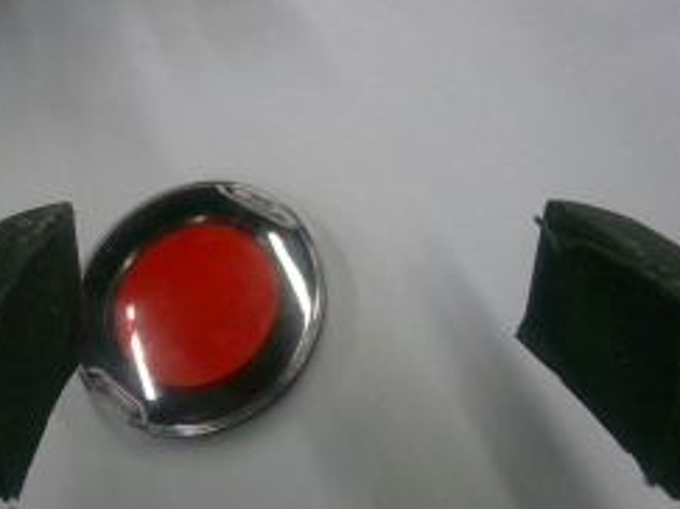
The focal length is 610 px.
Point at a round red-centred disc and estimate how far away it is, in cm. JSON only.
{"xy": [200, 289], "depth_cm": 14.0}
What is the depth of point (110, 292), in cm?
14.6
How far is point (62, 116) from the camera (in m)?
0.190
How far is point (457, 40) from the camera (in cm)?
16.3
